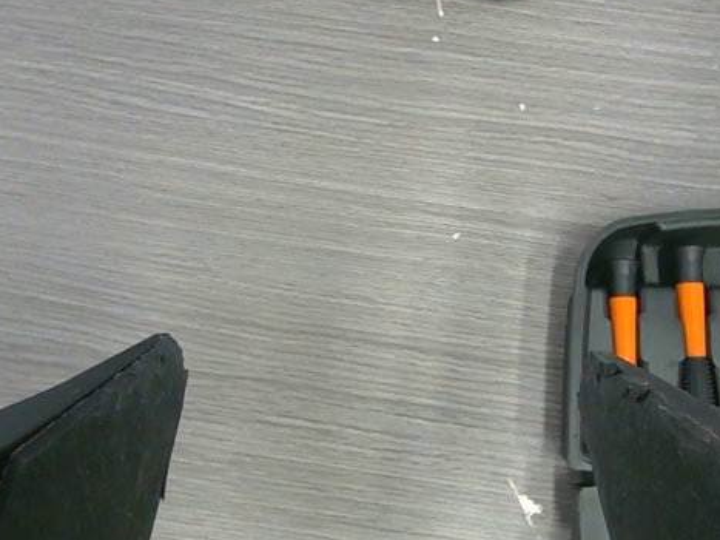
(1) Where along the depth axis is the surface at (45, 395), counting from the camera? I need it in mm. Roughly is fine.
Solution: In this image, the depth of the surface at (45, 395) is roughly 110 mm.
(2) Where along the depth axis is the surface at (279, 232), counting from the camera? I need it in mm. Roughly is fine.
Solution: In this image, the depth of the surface at (279, 232) is roughly 324 mm.
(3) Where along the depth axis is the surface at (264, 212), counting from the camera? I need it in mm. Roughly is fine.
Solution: In this image, the depth of the surface at (264, 212) is roughly 326 mm.
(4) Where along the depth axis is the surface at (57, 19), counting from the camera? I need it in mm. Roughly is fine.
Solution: In this image, the depth of the surface at (57, 19) is roughly 354 mm.
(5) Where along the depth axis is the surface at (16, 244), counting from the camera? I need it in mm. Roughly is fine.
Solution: In this image, the depth of the surface at (16, 244) is roughly 334 mm.
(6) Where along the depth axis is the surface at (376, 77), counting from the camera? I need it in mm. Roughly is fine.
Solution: In this image, the depth of the surface at (376, 77) is roughly 334 mm.
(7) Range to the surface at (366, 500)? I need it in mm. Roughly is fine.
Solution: Measured from the camera, the surface at (366, 500) is 298 mm away.
